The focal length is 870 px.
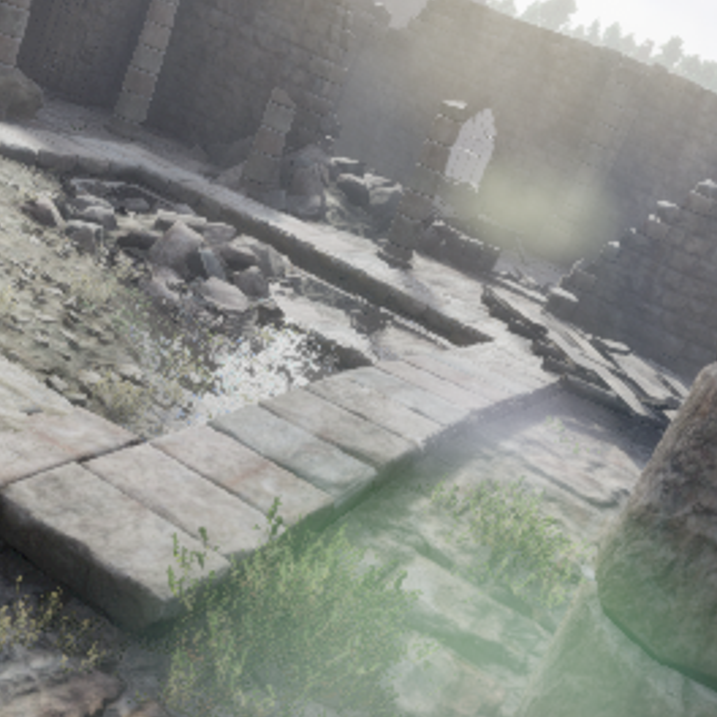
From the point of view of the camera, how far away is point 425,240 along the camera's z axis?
64.3 feet

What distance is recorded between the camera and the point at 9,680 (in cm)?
460

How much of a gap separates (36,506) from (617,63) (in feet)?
81.9

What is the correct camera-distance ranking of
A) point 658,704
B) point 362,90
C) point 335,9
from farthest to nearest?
point 362,90 > point 335,9 > point 658,704

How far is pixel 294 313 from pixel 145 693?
321 inches

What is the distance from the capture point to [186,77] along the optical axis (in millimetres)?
22072

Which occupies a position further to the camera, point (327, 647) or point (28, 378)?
point (28, 378)

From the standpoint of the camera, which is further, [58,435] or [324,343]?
[324,343]

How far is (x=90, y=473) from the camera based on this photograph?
229 inches

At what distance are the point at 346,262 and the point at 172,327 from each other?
4724 mm

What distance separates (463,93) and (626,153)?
598cm

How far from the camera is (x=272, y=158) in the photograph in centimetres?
1801

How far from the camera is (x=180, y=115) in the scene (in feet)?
73.1

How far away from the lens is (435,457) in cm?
843

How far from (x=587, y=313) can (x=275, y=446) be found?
12556mm

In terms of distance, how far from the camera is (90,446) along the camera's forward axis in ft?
20.0

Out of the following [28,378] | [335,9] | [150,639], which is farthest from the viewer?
[335,9]

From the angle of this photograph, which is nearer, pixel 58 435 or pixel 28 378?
pixel 58 435

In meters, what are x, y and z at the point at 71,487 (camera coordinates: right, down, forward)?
(-1.63, 0.74, 5.62)

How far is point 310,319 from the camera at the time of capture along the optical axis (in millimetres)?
12521

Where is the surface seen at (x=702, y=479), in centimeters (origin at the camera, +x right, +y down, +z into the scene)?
(60, 21, 144)

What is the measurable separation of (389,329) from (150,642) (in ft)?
29.2

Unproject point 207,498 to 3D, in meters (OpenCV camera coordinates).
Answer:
(-0.91, 0.88, 6.00)
